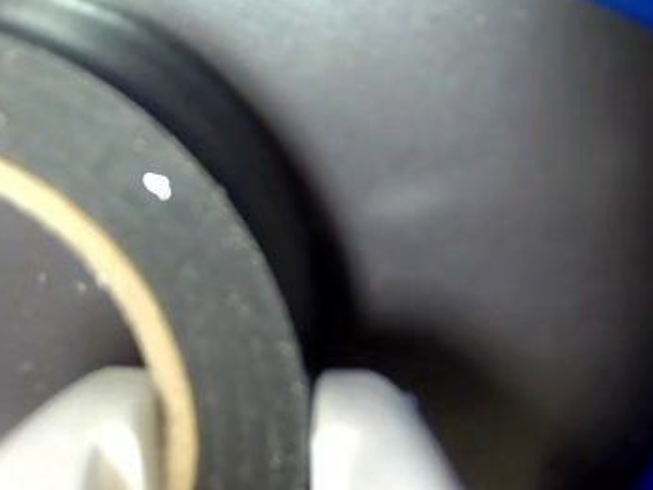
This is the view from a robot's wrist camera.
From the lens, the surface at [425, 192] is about 12 cm away.
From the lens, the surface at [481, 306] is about 13 cm away.
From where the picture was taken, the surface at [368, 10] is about 12 cm away.
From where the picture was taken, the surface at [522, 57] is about 12 cm away.
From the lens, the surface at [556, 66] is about 12 cm away.
